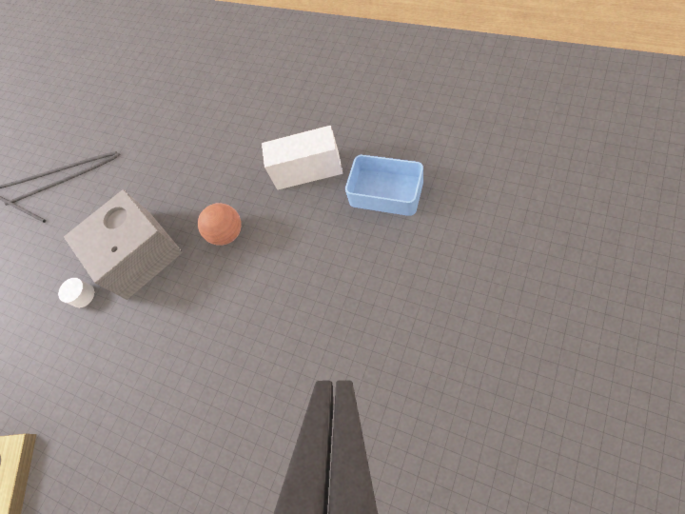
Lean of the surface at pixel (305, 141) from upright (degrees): 90
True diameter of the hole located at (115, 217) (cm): 2.4
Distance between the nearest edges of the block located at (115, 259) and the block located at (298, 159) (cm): 11.2
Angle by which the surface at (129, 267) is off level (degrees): 90
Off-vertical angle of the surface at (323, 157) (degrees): 1
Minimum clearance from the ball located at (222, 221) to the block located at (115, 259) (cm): 2.9
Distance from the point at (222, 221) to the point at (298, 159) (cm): 9.1
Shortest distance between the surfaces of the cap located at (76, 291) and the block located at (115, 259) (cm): 1.9
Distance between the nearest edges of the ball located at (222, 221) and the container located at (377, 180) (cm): 10.4
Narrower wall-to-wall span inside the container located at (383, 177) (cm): 4.1
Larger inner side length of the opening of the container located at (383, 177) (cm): 6.3
